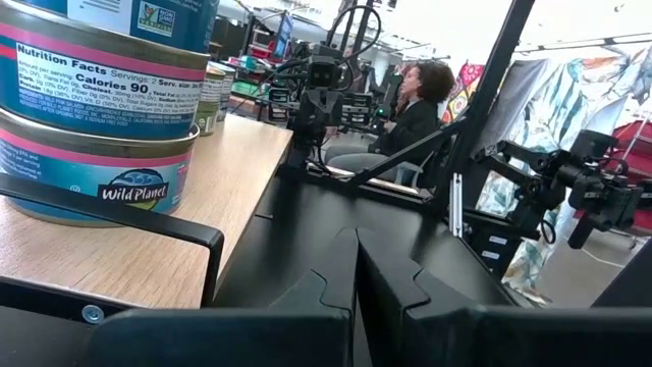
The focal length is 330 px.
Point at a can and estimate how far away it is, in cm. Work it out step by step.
Pixel: (98, 82)
Opposite edges: (77, 130), (105, 30)
Size in pixels = √((105 − 77)² + (130 − 30)²) = 104 px
True size ≈ 4.2 cm
Depth = focal length × true size ÷ size in pixels = 330 × 4.2 ÷ 104 = 13.3 cm
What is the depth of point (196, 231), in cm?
11.2
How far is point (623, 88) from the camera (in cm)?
242.5
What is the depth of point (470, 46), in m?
4.496
